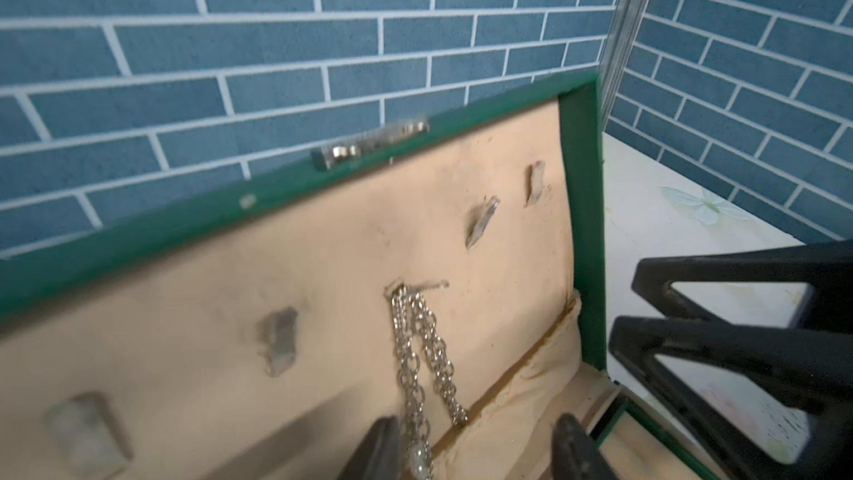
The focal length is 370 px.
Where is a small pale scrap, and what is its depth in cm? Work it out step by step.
Position in the image: (492, 204)
Opposite edges: (468, 248), (496, 196)
Span in the image = √((496 - 468)² + (248 - 196)²) = 59 px
Real span ≈ 2.1 cm
Depth = focal length · real span / span in the image = 370 · 2.1 / 59 = 13.2 cm
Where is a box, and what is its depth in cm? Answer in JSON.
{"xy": [135, 374], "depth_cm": 7.6}
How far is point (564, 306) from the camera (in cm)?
18.7
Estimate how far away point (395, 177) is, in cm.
11.0
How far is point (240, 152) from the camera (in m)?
0.363
